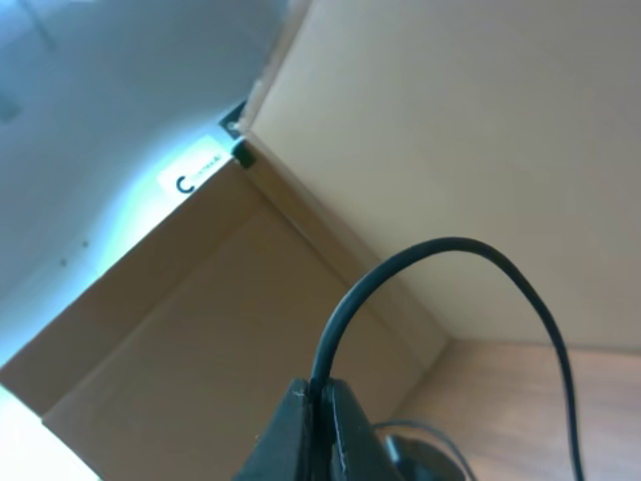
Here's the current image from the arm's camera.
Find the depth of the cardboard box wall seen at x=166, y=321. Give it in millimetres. 990 millimetres
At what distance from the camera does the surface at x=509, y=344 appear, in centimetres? 95.8 centimetres
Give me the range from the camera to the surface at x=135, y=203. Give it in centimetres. 225.2 centimetres
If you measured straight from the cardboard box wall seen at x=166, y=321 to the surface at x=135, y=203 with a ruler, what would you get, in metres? 1.452 metres
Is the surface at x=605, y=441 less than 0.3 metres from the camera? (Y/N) N
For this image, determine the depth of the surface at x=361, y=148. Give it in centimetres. 82.1 centimetres
